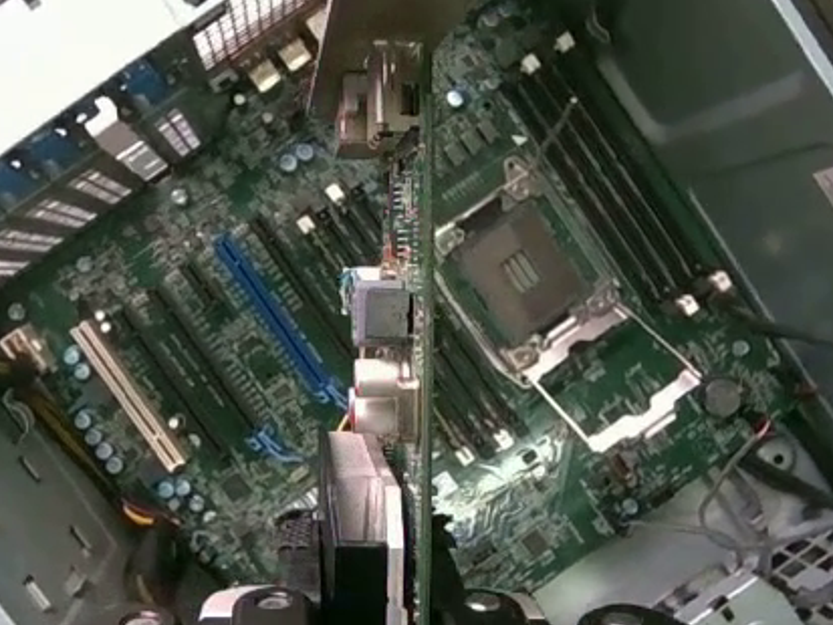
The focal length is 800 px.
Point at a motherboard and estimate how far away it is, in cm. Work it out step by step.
Location: (186, 323)
Endpoints: (117, 488), (648, 159)
Size in the image = sqrt((648 - 117)^2 + (488 - 159)^2) = 625 px
True size: about 31.9 cm
Depth = focal length * true size / size in the image = 800 * 31.9 / 625 = 40.8 cm
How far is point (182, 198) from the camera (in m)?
0.40
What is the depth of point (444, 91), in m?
0.40
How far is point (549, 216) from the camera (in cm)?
40.5
